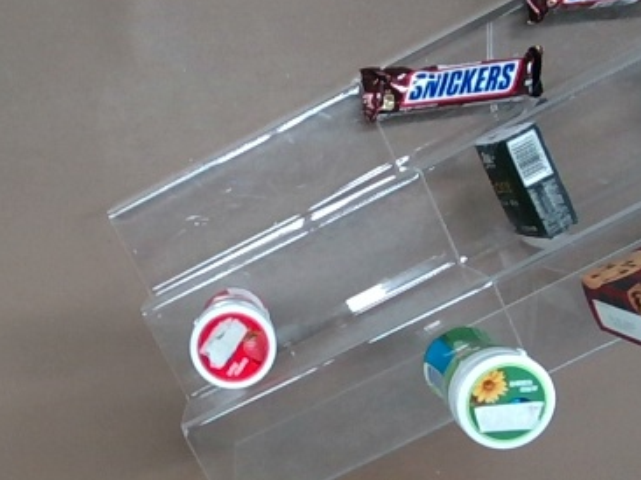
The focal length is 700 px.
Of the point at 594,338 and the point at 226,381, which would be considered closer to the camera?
the point at 226,381

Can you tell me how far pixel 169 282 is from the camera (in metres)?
0.56

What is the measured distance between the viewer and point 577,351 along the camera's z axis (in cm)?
55.6

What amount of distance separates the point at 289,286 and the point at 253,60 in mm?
183

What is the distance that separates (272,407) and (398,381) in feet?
0.35

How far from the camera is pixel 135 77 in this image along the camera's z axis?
55.0 centimetres

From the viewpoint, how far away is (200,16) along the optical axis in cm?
55.1

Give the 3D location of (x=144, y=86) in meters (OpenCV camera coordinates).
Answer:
(-0.140, -0.122, 0.551)

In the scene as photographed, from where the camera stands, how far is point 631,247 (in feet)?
1.89

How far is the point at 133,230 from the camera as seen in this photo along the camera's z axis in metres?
0.56

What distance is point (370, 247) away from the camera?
577mm

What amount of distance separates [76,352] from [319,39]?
12.76 inches

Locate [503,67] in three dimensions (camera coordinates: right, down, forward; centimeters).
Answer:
(13.0, -12.3, 53.0)

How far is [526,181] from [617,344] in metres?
0.22

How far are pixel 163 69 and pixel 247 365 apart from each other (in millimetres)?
269

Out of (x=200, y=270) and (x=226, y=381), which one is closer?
(x=226, y=381)

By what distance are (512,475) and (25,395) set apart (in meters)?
0.43

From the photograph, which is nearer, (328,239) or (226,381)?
(226,381)

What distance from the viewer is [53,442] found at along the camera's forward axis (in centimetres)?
57.3

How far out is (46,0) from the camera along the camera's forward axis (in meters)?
0.54

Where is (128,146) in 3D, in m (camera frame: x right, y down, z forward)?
(-0.154, -0.076, 0.553)
